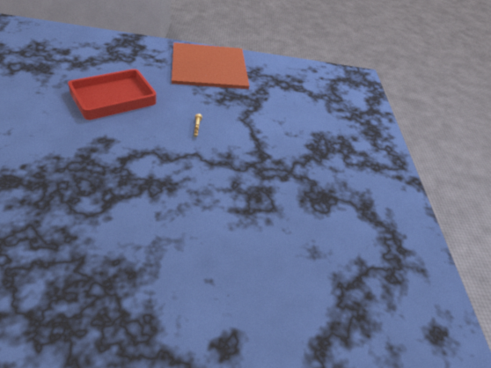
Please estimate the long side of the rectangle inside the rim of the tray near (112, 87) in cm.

7 cm

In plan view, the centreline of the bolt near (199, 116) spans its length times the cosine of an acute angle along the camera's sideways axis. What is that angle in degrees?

89°

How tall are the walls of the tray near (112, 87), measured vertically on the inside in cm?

1 cm

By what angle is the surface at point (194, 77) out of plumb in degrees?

88°

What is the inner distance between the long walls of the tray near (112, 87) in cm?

5 cm

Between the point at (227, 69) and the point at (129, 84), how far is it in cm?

12 cm

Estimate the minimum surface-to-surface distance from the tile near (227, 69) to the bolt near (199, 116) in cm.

6 cm

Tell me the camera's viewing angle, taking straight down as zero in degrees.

44°

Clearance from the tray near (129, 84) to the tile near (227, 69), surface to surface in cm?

3 cm

